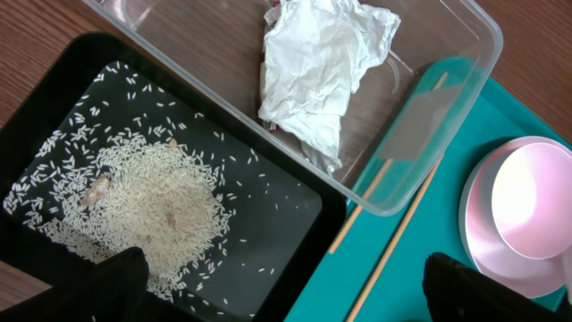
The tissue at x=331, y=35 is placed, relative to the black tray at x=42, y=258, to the right in this shot.
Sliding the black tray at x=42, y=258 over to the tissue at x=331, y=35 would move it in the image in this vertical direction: up.
